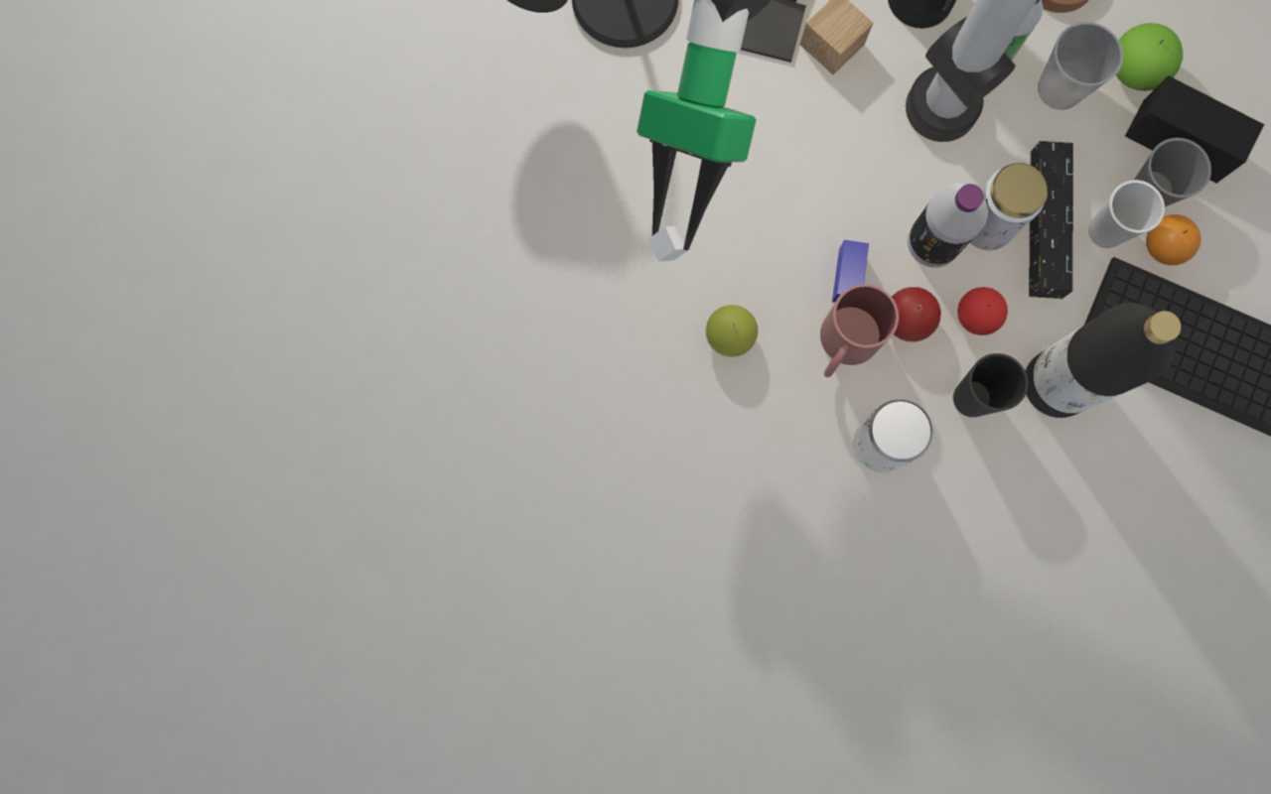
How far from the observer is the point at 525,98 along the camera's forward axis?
1584 mm

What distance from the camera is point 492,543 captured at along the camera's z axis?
58.45 inches

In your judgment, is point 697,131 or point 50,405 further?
point 50,405

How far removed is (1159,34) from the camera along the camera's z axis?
1.52 meters

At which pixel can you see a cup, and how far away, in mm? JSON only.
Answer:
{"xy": [1081, 62], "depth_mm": 1561}

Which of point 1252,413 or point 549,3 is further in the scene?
point 1252,413

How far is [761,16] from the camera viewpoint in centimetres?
159.6

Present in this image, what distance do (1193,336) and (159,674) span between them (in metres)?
1.33

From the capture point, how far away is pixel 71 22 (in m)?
1.60

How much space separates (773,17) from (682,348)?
45.9 cm

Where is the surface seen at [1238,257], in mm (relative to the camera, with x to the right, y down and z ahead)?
(767, -177, 1548)

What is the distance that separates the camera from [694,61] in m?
1.21

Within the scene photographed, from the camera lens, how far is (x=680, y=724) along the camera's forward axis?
144.8cm

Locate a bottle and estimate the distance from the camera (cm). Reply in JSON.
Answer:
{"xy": [1102, 359], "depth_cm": 128.2}

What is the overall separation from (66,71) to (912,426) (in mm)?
1172

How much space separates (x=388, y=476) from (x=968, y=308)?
0.74 metres

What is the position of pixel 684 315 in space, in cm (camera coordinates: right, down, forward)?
(6.2, -10.3, 153.4)

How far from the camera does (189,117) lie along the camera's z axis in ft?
5.18
